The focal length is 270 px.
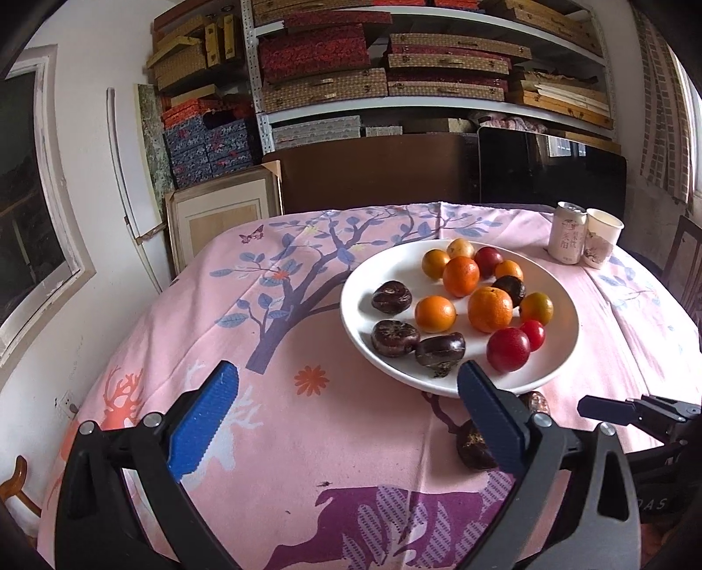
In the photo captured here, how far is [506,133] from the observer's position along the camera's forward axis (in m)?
0.82

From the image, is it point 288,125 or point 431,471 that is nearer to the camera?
point 431,471

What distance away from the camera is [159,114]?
3.185ft

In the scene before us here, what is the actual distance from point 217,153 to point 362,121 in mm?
730

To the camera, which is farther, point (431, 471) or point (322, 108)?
point (322, 108)

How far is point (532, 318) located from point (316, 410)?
0.22 metres

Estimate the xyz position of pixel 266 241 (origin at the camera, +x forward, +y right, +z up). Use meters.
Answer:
(0.506, -0.156, 0.092)

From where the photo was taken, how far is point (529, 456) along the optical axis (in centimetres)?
5.1

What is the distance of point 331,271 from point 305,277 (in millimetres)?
39

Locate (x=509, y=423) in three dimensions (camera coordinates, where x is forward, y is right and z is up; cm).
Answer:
(6.5, 5.1, -4.2)

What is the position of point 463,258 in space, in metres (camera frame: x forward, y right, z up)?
(0.277, 0.129, 0.033)

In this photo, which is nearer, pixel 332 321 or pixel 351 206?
pixel 332 321

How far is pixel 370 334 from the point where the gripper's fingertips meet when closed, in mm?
103

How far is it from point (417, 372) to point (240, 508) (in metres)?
0.17

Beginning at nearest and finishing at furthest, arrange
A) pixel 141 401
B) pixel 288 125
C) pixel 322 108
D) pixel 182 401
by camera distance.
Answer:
pixel 182 401
pixel 141 401
pixel 322 108
pixel 288 125

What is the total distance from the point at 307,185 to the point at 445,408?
110.0 cm

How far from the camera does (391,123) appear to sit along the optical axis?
3.473ft

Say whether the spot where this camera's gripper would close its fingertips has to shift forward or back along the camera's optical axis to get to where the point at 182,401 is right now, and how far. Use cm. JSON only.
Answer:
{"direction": "back", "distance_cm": 5.5}

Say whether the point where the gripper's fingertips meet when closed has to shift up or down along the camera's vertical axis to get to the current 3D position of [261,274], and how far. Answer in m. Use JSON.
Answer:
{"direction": "up", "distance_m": 0.057}

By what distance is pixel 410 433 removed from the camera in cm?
17.6

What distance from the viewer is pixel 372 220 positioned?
20.14 inches

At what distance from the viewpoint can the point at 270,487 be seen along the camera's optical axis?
14.8 cm

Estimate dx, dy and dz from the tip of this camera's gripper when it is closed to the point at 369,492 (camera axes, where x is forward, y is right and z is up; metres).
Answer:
(0.011, 0.015, -0.100)

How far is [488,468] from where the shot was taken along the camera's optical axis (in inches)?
5.44

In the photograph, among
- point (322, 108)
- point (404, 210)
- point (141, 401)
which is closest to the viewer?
point (141, 401)

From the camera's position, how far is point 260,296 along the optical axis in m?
0.35

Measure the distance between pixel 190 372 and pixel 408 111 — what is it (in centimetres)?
128.2
